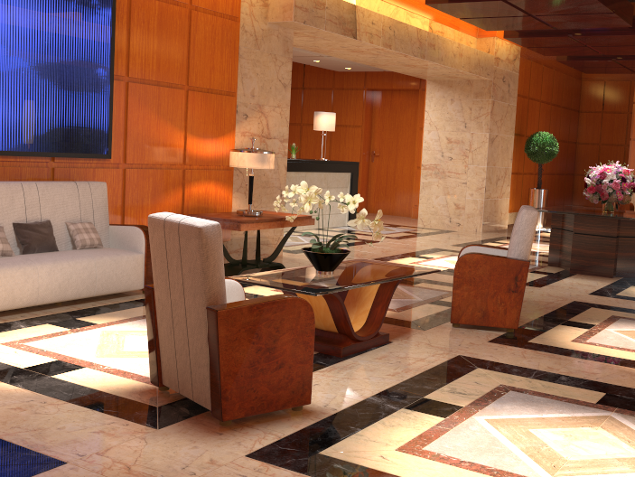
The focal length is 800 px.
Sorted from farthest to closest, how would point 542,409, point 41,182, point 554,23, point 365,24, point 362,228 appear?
1. point 554,23
2. point 365,24
3. point 41,182
4. point 362,228
5. point 542,409

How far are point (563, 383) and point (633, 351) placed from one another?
120 centimetres

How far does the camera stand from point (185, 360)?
398 centimetres

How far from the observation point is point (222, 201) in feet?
28.7

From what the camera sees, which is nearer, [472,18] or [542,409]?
[542,409]

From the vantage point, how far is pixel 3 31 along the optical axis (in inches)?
248

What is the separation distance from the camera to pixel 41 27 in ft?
21.6

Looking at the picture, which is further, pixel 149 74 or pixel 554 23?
pixel 554 23

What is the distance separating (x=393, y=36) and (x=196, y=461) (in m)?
8.51

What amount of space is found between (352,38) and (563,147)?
10.6m

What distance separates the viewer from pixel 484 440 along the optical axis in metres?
3.76

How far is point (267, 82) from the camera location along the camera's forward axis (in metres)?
9.27

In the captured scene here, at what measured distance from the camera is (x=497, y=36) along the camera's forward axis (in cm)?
1398

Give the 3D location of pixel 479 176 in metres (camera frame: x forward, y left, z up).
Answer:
(14.32, -2.92, 1.12)

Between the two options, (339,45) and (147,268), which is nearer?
(147,268)

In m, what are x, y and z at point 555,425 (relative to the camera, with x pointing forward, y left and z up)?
(4.02, -1.21, -0.95)

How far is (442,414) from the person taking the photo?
13.5ft

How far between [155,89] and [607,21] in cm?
636

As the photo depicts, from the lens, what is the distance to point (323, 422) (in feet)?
12.9

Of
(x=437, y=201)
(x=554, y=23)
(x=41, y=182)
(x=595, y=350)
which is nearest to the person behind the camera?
(x=595, y=350)

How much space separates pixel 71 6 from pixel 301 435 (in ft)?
15.2

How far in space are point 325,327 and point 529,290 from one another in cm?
354

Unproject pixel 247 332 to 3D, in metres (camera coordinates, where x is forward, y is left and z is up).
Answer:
(3.76, 0.33, -0.43)
